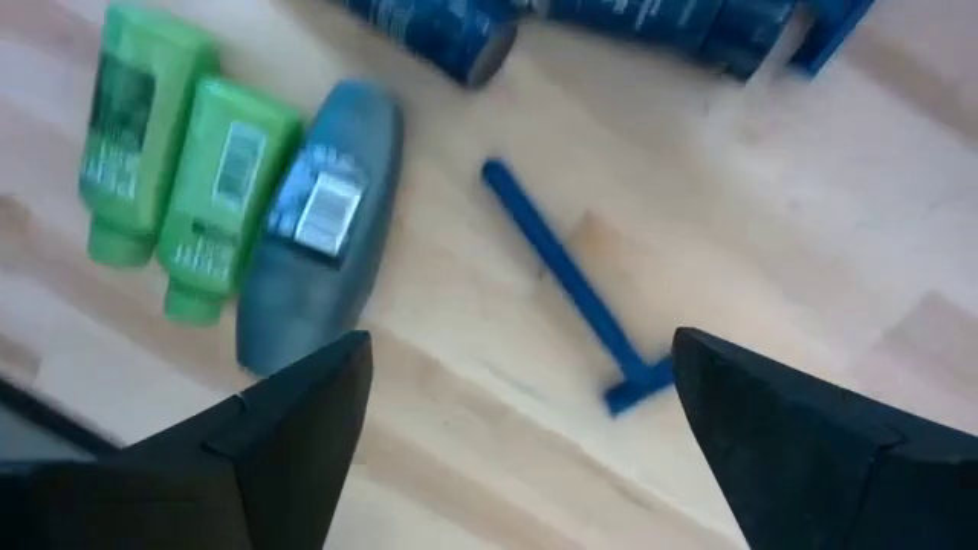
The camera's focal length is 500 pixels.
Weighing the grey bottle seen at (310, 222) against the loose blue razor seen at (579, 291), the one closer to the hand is the loose blue razor.
